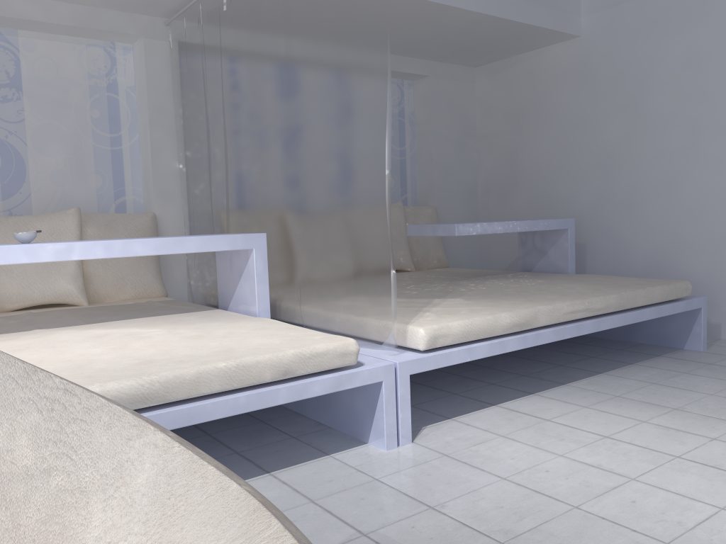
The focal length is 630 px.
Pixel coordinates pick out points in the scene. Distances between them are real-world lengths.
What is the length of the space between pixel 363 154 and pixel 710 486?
1478 mm

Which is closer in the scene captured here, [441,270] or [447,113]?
[441,270]

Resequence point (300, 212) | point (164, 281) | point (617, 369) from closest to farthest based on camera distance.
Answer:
point (300, 212) → point (617, 369) → point (164, 281)

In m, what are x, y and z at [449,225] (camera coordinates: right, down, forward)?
(0.48, -0.25, 3.45)

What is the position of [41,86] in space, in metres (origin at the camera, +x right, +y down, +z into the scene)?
(-1.77, -1.02, 3.46)

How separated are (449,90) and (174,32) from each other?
2.22 m

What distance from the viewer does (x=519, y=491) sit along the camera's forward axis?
1795 mm

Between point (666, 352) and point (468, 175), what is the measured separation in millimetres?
2253

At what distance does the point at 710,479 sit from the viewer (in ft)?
6.01

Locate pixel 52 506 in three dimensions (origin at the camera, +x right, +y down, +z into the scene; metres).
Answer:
(-0.39, 0.29, 0.78)

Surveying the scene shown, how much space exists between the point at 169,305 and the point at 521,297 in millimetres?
1714

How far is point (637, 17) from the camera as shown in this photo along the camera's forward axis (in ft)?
13.2

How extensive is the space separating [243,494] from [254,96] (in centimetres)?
239

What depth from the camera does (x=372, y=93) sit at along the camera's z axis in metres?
2.16

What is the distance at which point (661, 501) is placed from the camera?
171cm

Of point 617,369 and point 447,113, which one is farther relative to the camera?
point 447,113

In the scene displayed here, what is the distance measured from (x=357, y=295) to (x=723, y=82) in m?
2.74

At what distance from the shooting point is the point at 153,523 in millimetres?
758

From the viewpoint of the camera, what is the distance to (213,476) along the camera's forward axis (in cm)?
76

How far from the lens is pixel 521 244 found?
4.32 metres

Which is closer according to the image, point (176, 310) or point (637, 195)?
point (176, 310)

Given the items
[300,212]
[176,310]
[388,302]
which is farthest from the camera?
[176,310]

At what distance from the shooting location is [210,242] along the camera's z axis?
2.59 meters
